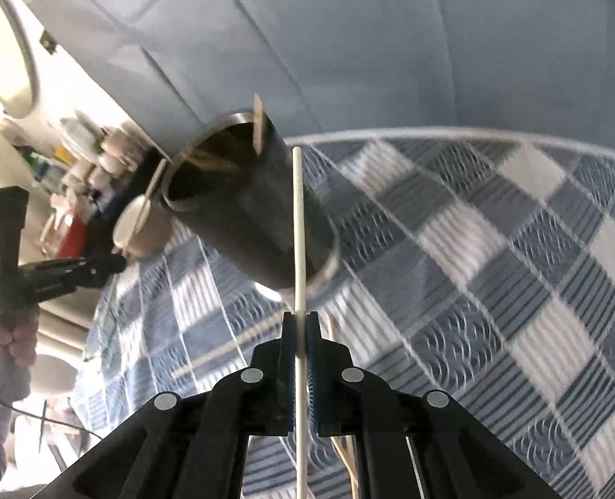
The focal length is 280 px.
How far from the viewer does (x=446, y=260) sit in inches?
9.80

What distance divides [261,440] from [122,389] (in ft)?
0.850

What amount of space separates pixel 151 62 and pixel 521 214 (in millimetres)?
548

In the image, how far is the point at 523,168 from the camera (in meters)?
0.253

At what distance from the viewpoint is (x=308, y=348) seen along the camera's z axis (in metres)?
0.101

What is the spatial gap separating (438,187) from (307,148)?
0.692 ft

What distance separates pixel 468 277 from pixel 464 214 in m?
0.072

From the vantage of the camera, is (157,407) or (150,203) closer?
(157,407)

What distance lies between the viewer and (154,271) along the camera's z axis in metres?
0.415

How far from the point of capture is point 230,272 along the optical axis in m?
0.348

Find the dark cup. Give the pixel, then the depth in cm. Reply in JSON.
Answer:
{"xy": [250, 205], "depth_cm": 18.5}

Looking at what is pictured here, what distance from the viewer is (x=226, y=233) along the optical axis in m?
0.200

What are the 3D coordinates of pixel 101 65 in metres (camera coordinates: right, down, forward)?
(-0.376, -0.345, 0.320)

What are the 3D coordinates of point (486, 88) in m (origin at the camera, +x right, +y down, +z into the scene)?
(0.209, -0.186, 0.232)

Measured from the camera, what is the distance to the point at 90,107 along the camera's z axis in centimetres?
43.6

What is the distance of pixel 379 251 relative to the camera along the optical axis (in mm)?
283

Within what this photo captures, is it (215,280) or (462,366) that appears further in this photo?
(215,280)

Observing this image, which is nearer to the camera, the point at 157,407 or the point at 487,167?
the point at 157,407
